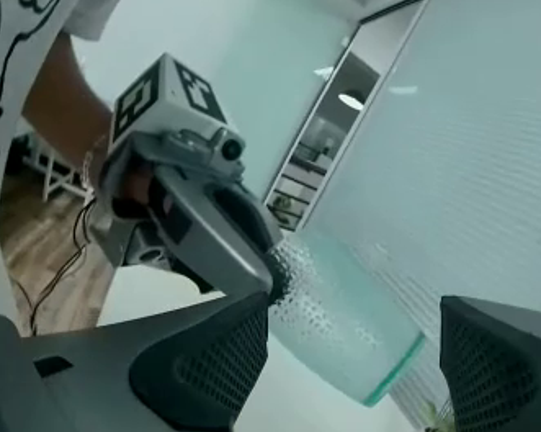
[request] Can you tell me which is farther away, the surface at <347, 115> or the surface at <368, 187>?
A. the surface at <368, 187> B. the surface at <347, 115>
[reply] B. the surface at <347, 115>
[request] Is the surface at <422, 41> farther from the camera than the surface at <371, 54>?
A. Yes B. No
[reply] B. No
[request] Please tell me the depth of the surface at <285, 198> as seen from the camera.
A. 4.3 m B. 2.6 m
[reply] B. 2.6 m
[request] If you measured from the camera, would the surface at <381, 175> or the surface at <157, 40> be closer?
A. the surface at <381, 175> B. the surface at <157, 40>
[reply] A. the surface at <381, 175>
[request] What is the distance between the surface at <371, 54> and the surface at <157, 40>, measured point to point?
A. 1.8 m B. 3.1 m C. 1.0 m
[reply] A. 1.8 m
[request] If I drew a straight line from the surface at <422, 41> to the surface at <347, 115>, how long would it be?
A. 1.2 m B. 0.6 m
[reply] A. 1.2 m
